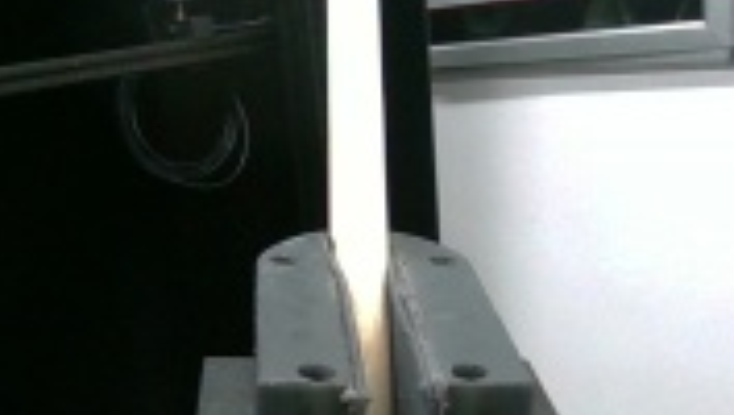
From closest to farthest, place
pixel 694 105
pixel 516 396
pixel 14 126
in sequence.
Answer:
pixel 516 396 → pixel 14 126 → pixel 694 105

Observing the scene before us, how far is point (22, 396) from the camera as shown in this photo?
131.2cm

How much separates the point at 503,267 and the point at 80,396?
0.834 metres

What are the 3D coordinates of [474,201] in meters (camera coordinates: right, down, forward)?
(0.204, -0.010, 1.777)

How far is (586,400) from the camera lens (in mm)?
1723

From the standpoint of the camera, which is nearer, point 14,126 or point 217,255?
point 14,126

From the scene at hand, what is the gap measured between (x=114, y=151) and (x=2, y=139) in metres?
0.192

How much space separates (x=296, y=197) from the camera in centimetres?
157.4

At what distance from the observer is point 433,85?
5.819ft

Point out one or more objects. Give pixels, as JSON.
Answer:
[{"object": "chopsticks", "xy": [354, 68]}]

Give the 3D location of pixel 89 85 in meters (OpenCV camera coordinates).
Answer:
(-0.428, -0.188, 1.359)

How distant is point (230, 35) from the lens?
1491 mm

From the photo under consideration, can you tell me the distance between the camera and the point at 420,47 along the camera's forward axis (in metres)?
1.479

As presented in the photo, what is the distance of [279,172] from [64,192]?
39.2 centimetres

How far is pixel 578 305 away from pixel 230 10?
0.814m

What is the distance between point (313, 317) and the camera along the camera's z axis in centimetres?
9.4

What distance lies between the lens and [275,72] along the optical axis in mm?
1548

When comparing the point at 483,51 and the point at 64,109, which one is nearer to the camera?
the point at 64,109
